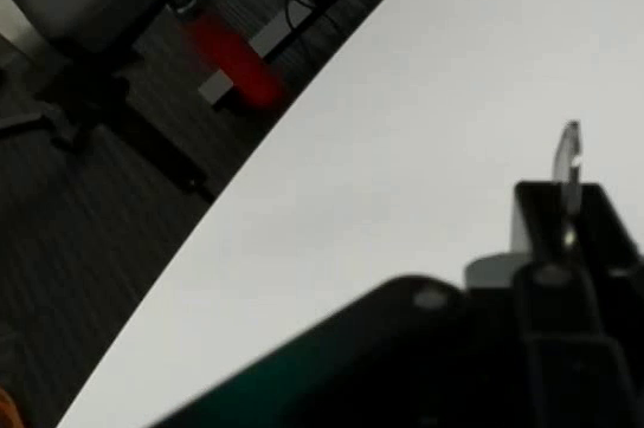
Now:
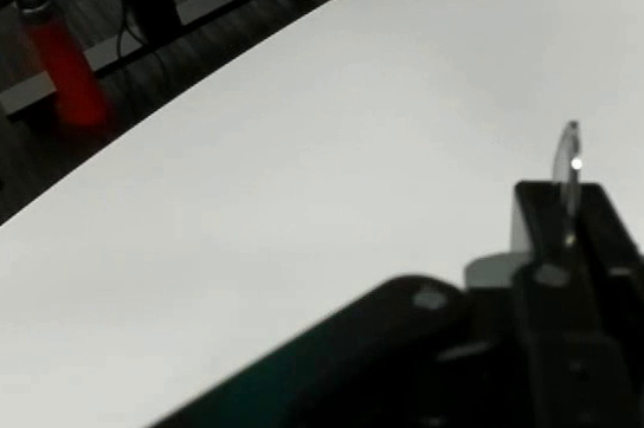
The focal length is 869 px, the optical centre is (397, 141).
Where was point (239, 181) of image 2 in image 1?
[407, 125]
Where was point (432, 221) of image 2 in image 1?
[608, 122]
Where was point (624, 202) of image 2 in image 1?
out of view
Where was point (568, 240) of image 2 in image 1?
on the gripper
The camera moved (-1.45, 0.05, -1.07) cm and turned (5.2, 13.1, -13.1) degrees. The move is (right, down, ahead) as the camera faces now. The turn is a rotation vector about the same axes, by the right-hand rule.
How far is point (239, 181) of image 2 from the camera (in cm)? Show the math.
Match in image 1: (407, 125)
Lens distortion: small
With the camera's turn undone = (407, 125) rotated by (-5.2, -13.1, 13.1) degrees = (201, 184)
Shift in x = 201 - 239 = -38 px
Pixels from centre = 201 - 397 = -196 px
Depth = (focal length * move right - pixels from centre * move ahead) / shift = (869 * (-1.45) - (-196) * (-1.07)) / (-38) = (-1260.05 - 209.72) / (-38) = -1469.77 / (-38) = 38.7 cm
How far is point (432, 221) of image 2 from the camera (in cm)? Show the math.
Match in image 1: (608, 122)
Lens distortion: small
With the camera's turn undone = (608, 122) rotated by (-5.2, -13.1, 13.1) degrees = (397, 225)
Shift in x = 397 - 432 = -35 px
Pixels from centre = 397 - 397 = 0 px
Depth = (focal length * move right - pixels from centre * move ahead) / shift = (869 * (-1.45) - 0 * (-1.07)) / (-35) = (-1260.05 - 0) / (-35) = -1260.05 / (-35) = 36.0 cm
